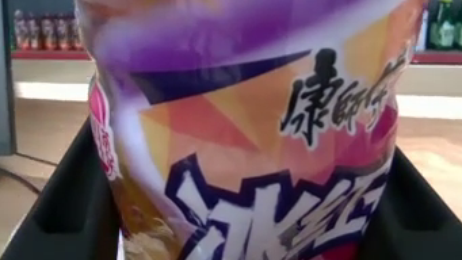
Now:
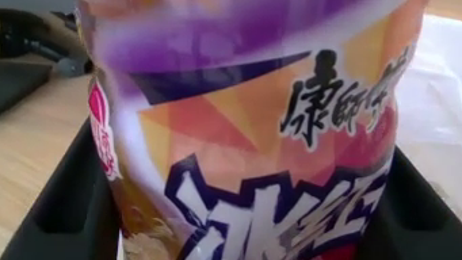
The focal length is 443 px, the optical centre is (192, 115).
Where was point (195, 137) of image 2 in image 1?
moved
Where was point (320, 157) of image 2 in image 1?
on the gripper
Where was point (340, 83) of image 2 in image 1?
on the gripper
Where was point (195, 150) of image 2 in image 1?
moved
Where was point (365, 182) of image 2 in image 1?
on the gripper
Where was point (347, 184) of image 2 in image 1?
on the gripper
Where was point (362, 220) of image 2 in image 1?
on the gripper
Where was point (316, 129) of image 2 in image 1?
on the gripper
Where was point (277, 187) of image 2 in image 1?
on the gripper
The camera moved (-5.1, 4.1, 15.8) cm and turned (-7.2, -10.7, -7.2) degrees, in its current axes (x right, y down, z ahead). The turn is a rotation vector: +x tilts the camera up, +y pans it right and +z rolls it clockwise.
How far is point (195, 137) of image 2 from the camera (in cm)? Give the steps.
In image 1: it moved, so can't triangulate
Depth by eye ~ 6.8 cm
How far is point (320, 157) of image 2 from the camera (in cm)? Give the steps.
In image 1: it moves with the camera, so can't triangulate
Depth by eye ~ 7.1 cm
